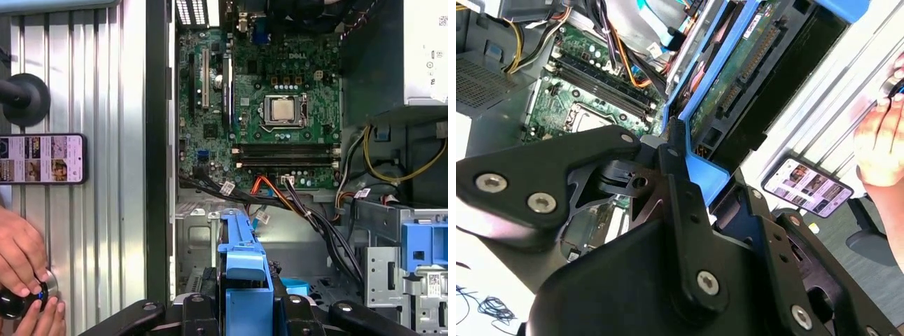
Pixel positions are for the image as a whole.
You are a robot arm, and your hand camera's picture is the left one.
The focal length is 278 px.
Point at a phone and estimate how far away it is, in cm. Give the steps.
Position in the image: (42, 158)
Endpoints: (43, 134), (43, 183)
Size in the image = 183 - 134 = 49 px
Real size ≈ 7.7 cm
Distance = focal length × real size / size in the image = 278 × 7.7 / 49 = 43.7 cm
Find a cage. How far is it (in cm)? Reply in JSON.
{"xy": [383, 273], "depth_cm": 27.3}
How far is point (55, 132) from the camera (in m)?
0.439
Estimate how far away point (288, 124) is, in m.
0.414
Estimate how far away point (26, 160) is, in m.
0.427
